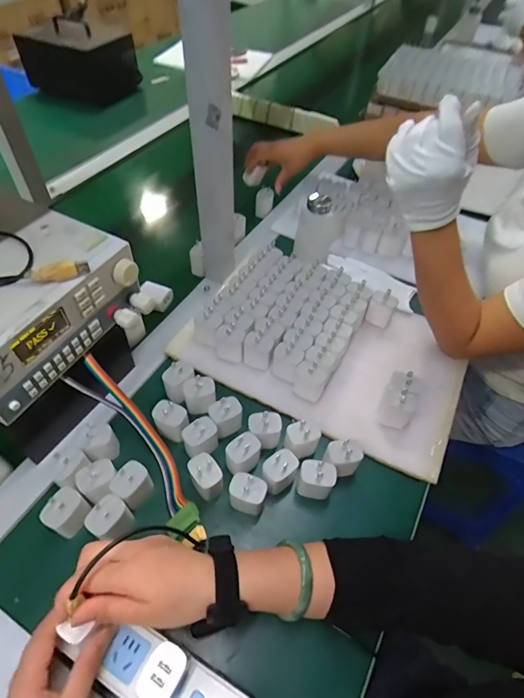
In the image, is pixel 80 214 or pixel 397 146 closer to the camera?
pixel 397 146

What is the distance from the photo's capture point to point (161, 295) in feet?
2.180

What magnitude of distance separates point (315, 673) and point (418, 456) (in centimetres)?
26.5

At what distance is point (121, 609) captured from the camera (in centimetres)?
32.6

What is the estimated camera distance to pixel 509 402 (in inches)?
28.31

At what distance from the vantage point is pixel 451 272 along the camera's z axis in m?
0.522

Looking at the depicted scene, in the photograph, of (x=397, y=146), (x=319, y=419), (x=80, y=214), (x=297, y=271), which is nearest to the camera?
(x=397, y=146)

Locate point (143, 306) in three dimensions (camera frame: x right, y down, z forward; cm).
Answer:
(-14.2, -5.1, 48.4)

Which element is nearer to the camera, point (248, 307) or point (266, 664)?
point (266, 664)

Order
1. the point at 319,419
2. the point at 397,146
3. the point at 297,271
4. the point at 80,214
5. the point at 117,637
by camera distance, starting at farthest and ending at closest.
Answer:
the point at 80,214
the point at 297,271
the point at 319,419
the point at 397,146
the point at 117,637

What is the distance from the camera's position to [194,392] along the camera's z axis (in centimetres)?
51.6

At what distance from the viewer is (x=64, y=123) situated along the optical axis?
1.149 metres

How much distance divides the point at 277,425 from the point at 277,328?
0.147 meters

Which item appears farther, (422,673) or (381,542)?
(422,673)

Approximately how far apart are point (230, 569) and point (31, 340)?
287 mm

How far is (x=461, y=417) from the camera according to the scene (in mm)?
784

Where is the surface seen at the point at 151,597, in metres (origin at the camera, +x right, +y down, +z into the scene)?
(-0.090, 0.203, 0.331)

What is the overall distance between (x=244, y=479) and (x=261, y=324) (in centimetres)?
22.0

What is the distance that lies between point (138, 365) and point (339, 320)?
304 mm

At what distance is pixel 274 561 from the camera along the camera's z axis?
1.257 ft

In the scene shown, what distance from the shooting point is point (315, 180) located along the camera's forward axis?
831mm

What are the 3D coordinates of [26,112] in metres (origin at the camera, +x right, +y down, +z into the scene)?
(-0.662, -0.667, 1.138)

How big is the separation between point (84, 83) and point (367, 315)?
1037mm
